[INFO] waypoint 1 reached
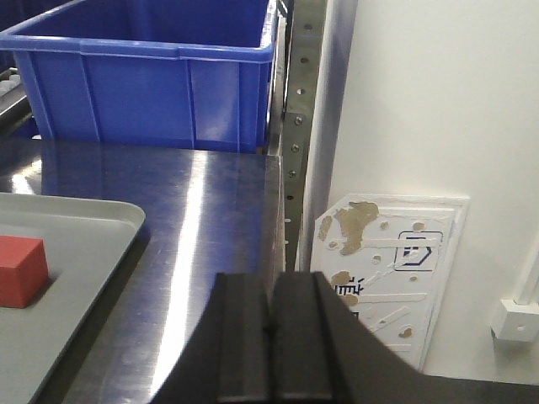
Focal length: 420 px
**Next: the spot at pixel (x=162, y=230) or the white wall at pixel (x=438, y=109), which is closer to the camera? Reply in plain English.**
The spot at pixel (x=162, y=230) sits closer.

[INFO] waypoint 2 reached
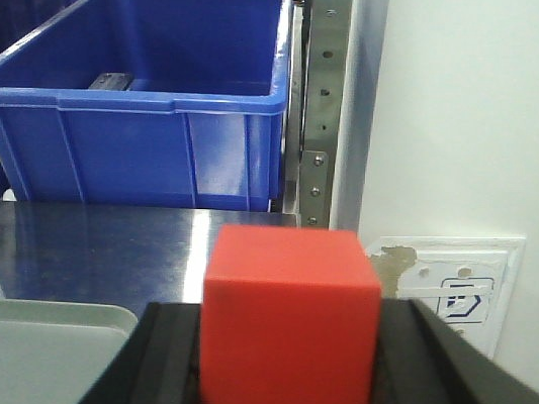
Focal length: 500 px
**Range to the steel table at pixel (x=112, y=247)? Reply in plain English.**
51.5 centimeters.

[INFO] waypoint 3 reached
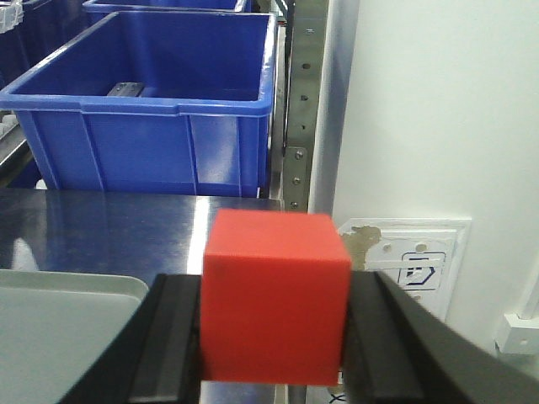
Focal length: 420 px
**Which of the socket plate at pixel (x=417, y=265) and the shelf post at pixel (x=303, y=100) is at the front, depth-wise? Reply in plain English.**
I'd say the shelf post.

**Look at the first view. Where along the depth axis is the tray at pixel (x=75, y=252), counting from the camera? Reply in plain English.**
Roughly 34.2 centimeters from the viewpoint.

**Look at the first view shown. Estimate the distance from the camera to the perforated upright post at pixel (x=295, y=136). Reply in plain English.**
67.3 centimeters or so.

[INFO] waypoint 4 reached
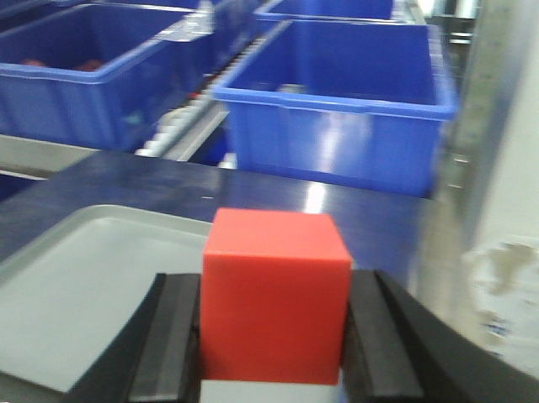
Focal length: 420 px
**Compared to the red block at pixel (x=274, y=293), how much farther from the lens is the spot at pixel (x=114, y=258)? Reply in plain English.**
Looks like 37.9 centimeters.

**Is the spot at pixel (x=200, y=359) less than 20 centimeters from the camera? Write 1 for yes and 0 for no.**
1

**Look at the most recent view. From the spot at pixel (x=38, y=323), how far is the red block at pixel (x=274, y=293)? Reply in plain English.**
Roughly 37.7 centimeters.

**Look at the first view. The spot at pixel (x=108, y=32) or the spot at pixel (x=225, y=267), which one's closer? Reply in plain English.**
The closer one is the spot at pixel (x=225, y=267).

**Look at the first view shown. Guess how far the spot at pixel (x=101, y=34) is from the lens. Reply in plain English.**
Maybe 78.8 centimeters.

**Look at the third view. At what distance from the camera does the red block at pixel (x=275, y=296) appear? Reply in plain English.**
It's about 9.1 centimeters away.

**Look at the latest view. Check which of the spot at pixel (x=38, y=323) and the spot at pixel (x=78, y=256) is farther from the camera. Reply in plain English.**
That would be the spot at pixel (x=78, y=256).

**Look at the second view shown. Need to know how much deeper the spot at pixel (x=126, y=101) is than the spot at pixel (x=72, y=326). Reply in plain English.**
The spot at pixel (x=126, y=101) is farther by 9.3 centimeters.

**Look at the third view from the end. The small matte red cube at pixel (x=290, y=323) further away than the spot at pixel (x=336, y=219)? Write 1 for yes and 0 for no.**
0

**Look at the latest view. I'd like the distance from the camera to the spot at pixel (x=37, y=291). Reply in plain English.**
About 42.6 centimeters from the camera.

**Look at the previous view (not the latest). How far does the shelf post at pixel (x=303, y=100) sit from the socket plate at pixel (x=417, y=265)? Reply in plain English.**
That's roughly 47.5 centimeters.

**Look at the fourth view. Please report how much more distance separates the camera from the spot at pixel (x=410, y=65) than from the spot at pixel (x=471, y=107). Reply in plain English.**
29.8 centimeters more distance.

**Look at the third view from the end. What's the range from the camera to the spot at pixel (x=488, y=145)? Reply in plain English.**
Roughly 74.5 centimeters.

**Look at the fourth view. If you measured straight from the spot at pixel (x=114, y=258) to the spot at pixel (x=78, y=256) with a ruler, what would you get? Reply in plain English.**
Approximately 4.2 centimeters.

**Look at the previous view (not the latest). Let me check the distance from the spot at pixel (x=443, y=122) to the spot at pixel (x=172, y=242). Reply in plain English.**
Close to 51.5 centimeters.

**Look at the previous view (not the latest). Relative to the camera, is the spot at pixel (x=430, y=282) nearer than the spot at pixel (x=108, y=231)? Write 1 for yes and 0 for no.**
0

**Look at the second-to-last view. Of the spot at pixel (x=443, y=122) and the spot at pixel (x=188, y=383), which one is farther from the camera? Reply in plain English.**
Probably the spot at pixel (x=443, y=122).

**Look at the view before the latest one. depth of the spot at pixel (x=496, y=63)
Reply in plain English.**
Approximately 68.2 centimeters.

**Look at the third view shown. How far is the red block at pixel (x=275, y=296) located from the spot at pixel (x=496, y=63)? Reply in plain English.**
Looks like 73.1 centimeters.

